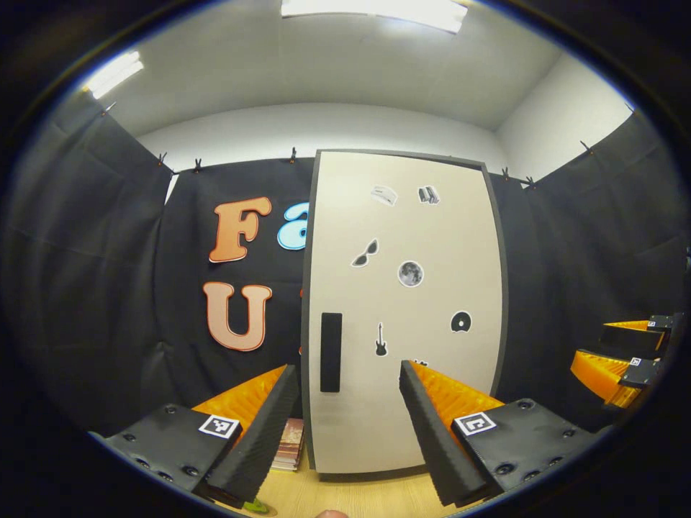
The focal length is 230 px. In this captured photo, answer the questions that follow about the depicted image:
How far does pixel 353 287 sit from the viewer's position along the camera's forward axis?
0.365 m

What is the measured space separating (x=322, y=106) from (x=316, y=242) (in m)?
2.009

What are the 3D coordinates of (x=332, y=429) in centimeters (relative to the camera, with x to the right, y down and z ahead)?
(-2.5, 35.5, 30.8)

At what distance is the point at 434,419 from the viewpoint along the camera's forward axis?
0.073m

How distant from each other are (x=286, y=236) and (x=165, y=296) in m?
0.626

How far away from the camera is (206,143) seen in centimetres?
146.6

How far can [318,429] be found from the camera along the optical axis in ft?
1.013

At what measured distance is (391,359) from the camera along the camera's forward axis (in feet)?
1.110

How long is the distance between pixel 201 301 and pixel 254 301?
0.857 ft

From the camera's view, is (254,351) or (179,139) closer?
(254,351)

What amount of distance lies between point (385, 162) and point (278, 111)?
187.0 centimetres

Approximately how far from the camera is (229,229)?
87.3cm

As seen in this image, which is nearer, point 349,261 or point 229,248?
point 349,261

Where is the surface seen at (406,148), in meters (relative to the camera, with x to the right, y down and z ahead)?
(0.463, -0.960, 1.526)

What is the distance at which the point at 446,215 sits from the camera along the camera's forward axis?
38.6cm

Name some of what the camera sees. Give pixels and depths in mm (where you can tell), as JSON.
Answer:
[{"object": "disc", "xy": [461, 321], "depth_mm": 341}, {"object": "moon", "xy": [410, 273], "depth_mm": 368}, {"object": "guitar", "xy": [380, 342], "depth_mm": 345}, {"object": "wooden table", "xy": [355, 496]}]

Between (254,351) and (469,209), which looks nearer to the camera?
(469,209)

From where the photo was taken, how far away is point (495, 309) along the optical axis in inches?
13.56
